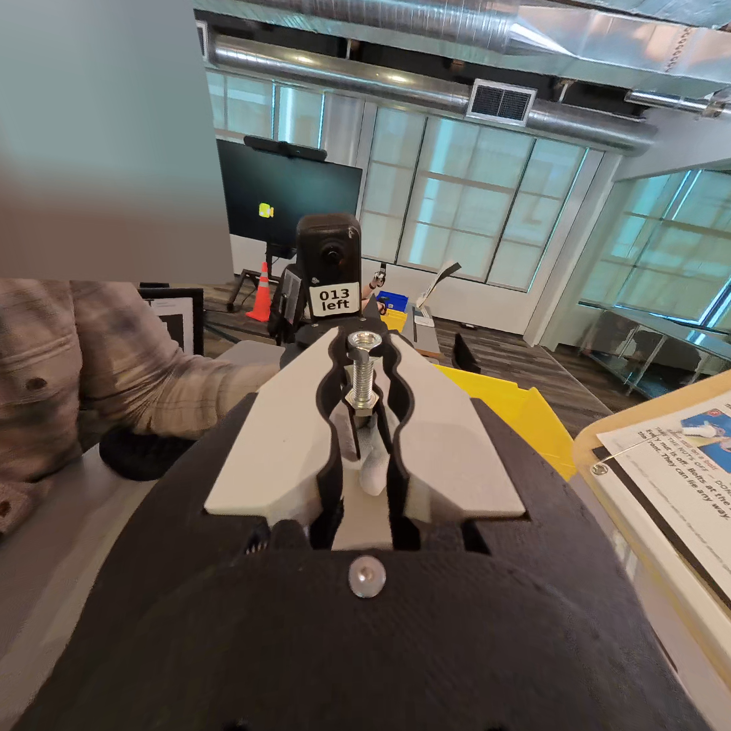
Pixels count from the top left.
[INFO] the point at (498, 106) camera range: 346.1 cm
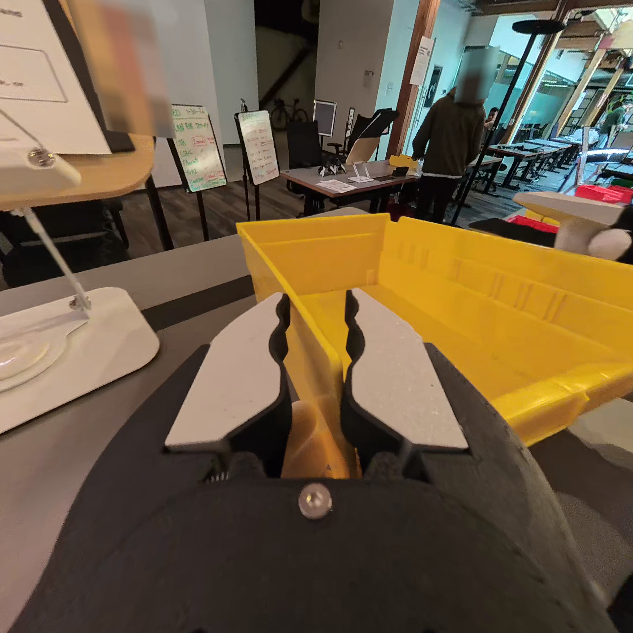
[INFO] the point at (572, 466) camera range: 22.7 cm
